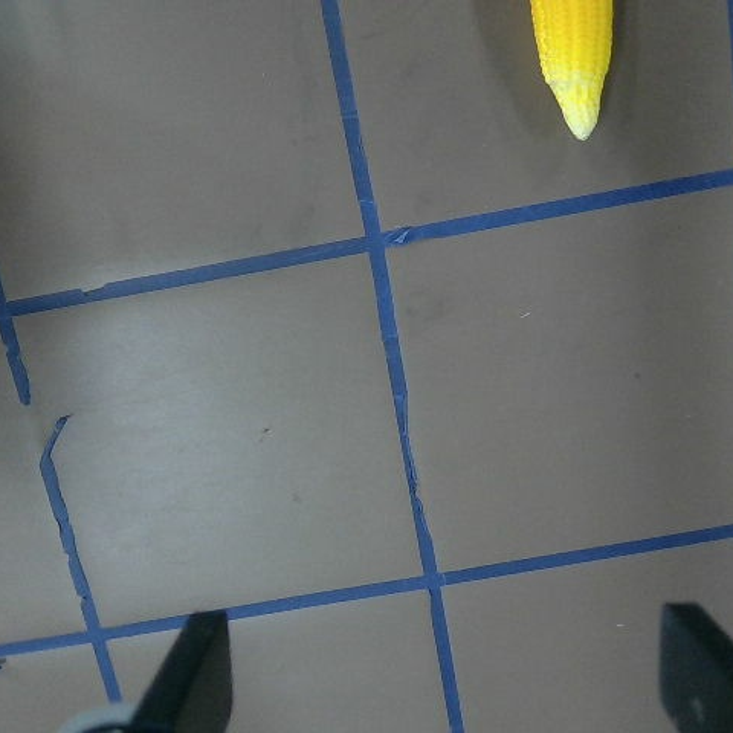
left or right to line up w/ the corn? Reply in plain English. -> Easy: right.
How far forward must the end effector still travel before its fingertips draw level with the corn? Reply in plain English. -> 24.6 centimetres more.
Tell me whether the corn is above or below the gripper axis in the wrist view, and how far. Reply in plain English. -> Moving 20.4 centimetres up aligns it.
